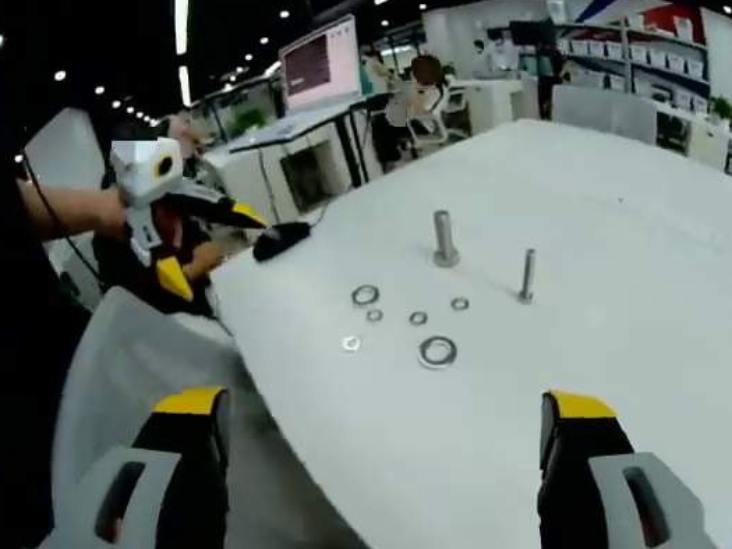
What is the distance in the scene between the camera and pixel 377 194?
582 millimetres

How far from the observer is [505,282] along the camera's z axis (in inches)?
12.08

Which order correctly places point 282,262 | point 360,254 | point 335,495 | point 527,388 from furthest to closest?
point 282,262, point 360,254, point 527,388, point 335,495

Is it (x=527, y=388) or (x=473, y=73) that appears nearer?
(x=527, y=388)

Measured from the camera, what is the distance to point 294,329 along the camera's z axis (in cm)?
33.2

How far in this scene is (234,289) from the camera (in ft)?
1.41

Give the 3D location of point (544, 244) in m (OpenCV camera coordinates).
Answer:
(0.235, -0.038, 0.339)

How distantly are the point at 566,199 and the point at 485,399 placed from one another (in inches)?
15.38

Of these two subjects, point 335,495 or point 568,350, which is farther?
point 568,350

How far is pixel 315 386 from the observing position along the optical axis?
26.3 centimetres

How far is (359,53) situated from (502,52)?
3211 millimetres

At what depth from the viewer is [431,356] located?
0.852 ft

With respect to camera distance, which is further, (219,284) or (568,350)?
(219,284)

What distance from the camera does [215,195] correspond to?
1.090ft

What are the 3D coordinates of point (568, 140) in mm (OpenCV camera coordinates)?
(601, -398, 662)

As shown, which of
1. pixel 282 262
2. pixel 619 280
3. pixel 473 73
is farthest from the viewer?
pixel 473 73

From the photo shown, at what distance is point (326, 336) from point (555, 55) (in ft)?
11.88

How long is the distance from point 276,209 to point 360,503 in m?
2.09

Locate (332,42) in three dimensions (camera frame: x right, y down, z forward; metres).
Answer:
(-0.097, -0.638, 0.628)

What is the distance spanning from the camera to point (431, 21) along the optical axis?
286.0 cm

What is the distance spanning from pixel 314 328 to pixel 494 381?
0.20 meters

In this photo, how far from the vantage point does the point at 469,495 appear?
154mm

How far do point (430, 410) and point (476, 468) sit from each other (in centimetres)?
6.4
